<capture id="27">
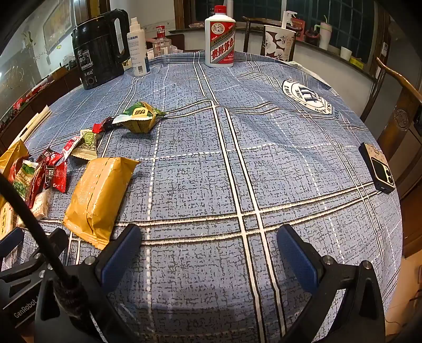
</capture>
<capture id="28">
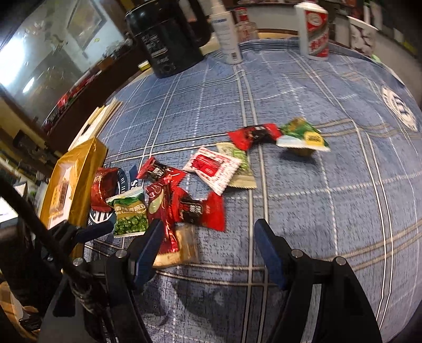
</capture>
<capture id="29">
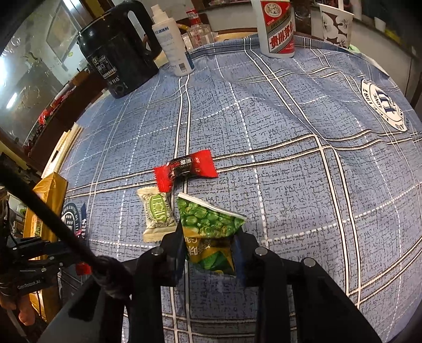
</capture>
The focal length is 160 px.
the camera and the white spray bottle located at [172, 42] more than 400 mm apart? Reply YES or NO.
NO
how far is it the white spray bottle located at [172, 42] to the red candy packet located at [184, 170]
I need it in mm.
About 258 mm
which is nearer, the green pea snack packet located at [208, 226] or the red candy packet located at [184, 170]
The green pea snack packet
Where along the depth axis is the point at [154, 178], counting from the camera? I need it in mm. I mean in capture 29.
About 180 mm
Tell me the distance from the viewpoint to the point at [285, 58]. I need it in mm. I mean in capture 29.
About 227 mm
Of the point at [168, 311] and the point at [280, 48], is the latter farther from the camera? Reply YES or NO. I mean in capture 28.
YES
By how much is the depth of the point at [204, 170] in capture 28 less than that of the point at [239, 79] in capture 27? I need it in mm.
130 mm
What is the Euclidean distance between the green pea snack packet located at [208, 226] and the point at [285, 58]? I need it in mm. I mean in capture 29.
About 328 mm
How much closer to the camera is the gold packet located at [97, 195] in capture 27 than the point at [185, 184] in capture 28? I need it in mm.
88 mm
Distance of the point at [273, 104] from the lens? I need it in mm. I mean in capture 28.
About 208 mm
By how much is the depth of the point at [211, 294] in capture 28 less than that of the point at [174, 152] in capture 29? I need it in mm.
66 mm
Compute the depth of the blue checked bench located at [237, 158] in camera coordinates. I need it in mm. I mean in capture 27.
About 157 mm
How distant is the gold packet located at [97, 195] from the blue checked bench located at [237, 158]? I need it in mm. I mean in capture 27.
About 129 mm
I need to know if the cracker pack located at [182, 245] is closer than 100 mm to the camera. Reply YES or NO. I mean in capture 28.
NO
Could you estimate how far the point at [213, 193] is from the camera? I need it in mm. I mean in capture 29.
About 151 mm
